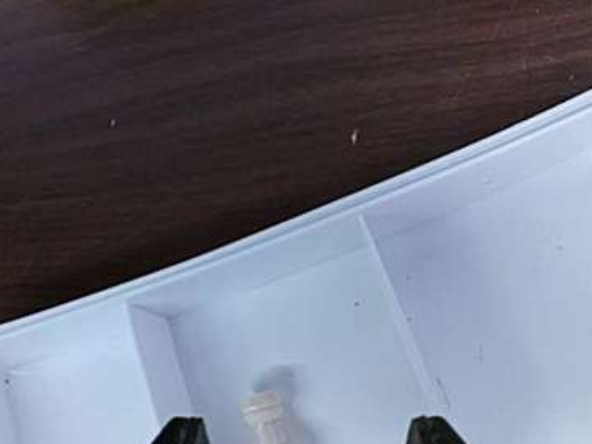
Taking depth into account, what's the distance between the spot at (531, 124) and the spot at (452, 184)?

In the real scene, the spot at (531, 124) and the spot at (452, 184) are separated by 0.031 m, point to point.

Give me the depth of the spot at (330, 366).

Along the camera's viewing axis, the spot at (330, 366) is 0.185 m out.

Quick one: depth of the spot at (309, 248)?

In camera coordinates, the spot at (309, 248) has a depth of 0.179 m.

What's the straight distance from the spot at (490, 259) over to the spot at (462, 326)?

The Euclidean distance from the spot at (490, 259) to the spot at (462, 326) measures 0.025 m.

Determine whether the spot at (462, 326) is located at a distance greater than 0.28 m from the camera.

no

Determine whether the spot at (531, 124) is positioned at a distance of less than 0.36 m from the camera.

yes

